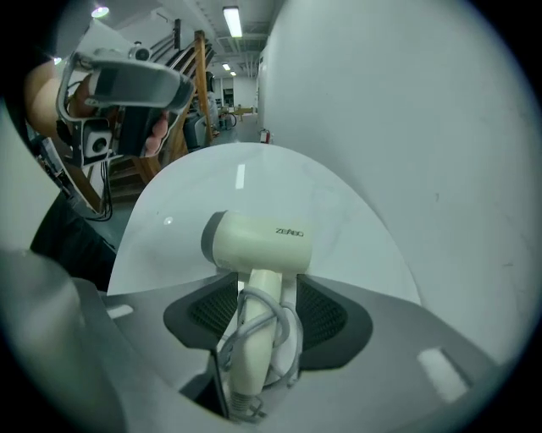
Where along the depth axis is pixel (275, 205), counting from the camera (millimeters)?
Answer:
261 mm
The hair dryer at pixel (258, 240) — depth (millimeters)?
Answer:
124 mm
depth of pixel (173, 165)
Use millimeters.
Answer:
347 mm
What is the distance between the camera and the counter at pixel (169, 212) (millimeters)?
Answer:
229 mm
Which one is closer up, pixel (259, 298) or pixel (231, 160)?
Answer:
pixel (259, 298)
